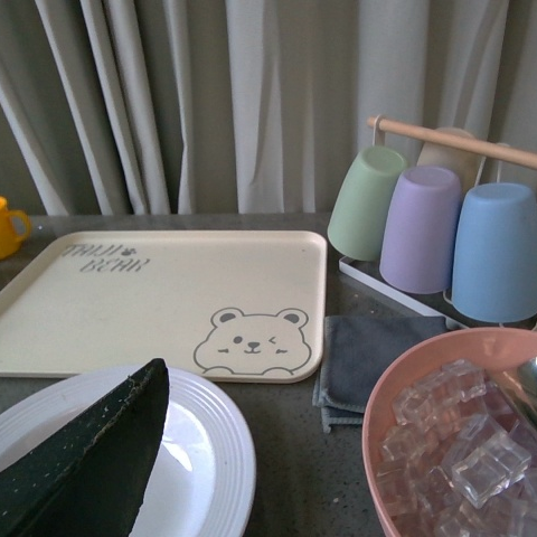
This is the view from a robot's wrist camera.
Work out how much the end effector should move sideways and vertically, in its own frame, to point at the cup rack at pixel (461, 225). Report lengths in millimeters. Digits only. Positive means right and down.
114, 85
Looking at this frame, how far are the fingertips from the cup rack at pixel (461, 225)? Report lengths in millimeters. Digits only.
308
